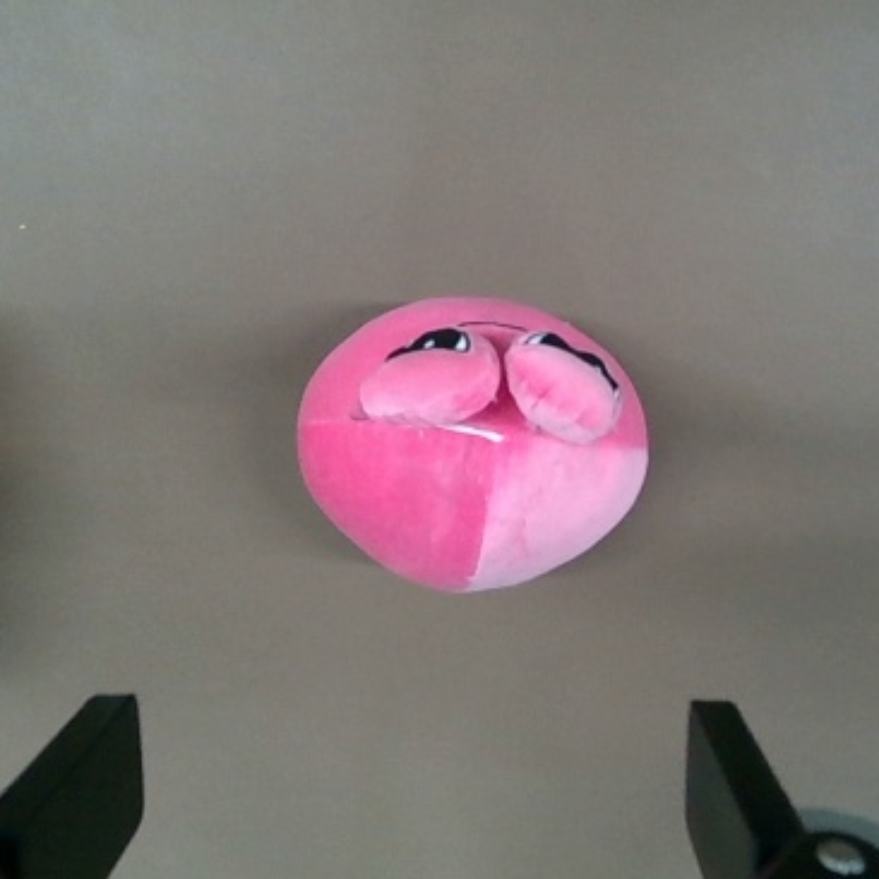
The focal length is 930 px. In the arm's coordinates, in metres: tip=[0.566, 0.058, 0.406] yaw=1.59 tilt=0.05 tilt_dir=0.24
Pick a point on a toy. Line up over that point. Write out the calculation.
Toy: pixel (471, 435)
Spot straight below the gripper: (449, 420)
Offset right in the picture ≈ 0.010 m
Offset up in the picture ≈ -0.008 m
Picture right, in the arm's axes = (cos(yaw), sin(yaw)) = (cos(1.59), sin(1.59)) = (-0.019, 1.000)
Picture up, in the arm's axes = (-sin(yaw), cos(yaw)) = (-1.000, -0.019)
Move = offset right · picture right + offset up · picture up = 0.010 · (-0.019, 1.000) + (-0.008) · (-1.000, -0.019) = (0.008, 0.010) m
Goal = tip + move = (0.566, 0.058) + (0.008, 0.010) = (0.574, 0.068) m
Length of the move = √(0.008² + 0.010²) = 0.013 m
Already lined up (within 0.02 m)? 0.013 < 0.02, so yes
